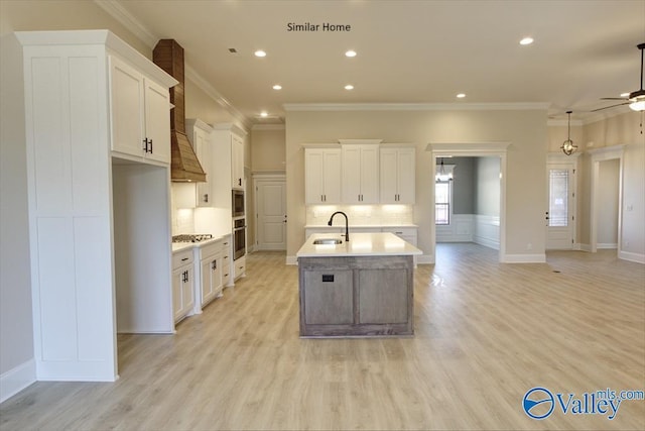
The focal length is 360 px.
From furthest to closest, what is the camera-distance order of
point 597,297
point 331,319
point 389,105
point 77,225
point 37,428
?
point 389,105 → point 597,297 → point 331,319 → point 77,225 → point 37,428

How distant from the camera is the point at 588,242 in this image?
9570 mm

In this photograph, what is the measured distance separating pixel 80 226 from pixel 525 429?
11.4ft

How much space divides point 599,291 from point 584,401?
378 cm

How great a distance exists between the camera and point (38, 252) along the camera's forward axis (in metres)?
2.85

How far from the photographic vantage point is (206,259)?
4.82 m

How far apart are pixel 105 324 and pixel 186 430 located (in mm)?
1189

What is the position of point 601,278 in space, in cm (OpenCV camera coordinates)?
(496, 111, 640)

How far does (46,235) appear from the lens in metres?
2.86

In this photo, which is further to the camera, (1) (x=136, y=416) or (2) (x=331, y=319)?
(2) (x=331, y=319)

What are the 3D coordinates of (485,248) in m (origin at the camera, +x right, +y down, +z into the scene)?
(4.61, 0.94, 10.20)

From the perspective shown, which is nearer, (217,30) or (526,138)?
(217,30)

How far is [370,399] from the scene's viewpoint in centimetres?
260

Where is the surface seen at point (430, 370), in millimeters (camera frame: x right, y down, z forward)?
(910, 1304, 3021)

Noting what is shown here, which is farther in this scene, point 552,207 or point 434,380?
point 552,207

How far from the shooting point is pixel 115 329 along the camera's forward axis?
9.62 ft

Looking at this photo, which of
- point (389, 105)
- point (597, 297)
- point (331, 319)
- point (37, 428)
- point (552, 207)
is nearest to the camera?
point (37, 428)

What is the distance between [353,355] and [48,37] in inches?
143

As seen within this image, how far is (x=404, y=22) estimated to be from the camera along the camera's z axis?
4.20 meters

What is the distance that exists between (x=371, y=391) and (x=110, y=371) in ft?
6.87

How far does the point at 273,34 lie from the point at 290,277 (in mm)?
4159

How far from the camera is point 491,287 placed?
5.82m

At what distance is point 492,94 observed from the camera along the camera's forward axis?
7.14 m
